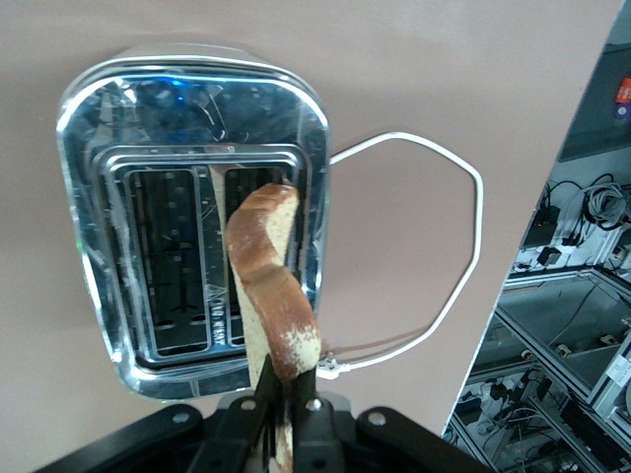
**Find the real distance, not the image one, between the bread located at x=271, y=287 and the spot at pixel x=31, y=371. A rough figure will do. Write numbers in words.**
Forty-seven centimetres.

**Which is further off, the spot at pixel x=11, y=206 or the spot at pixel x=535, y=30?**
The spot at pixel x=535, y=30.

**how far away is the spot at pixel x=291, y=359 from the camera in this shot
A rough figure will do. Write numbers in words.**
Thirteen centimetres.

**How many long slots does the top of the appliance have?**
It has two slots.

**Can you tell me which is farther away, the bread located at x=271, y=287 or the spot at pixel x=31, y=371?**
The spot at pixel x=31, y=371.

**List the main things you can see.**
toaster, bread, white cord, black gripper, table, cables, metal frame

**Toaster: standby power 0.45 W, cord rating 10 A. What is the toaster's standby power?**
0.45 W

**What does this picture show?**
A black gripper holds a slice of bread over a shiny toaster on a plain tabletop, with cables and a metal frame off to the side.

